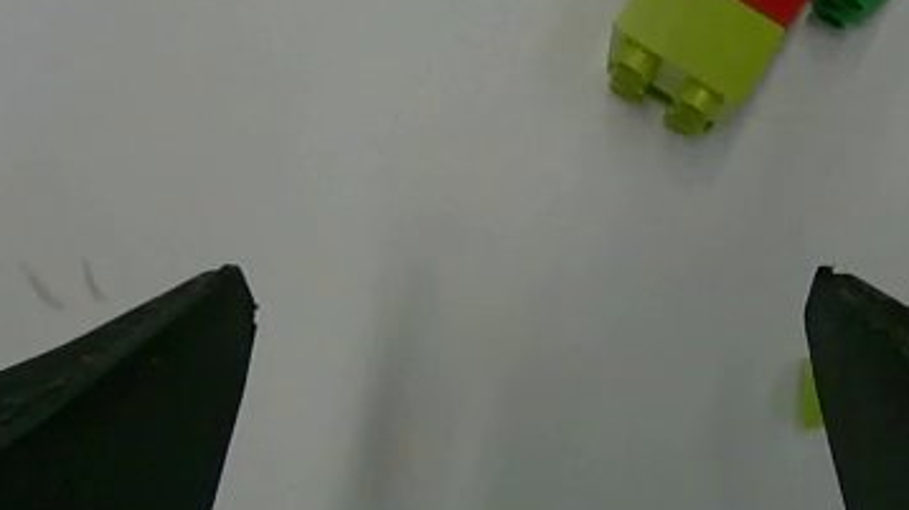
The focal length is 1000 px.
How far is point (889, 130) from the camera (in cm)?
24.5
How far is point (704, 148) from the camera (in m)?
0.25
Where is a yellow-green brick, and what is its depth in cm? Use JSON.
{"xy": [694, 46], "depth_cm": 20.5}
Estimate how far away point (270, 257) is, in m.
0.28
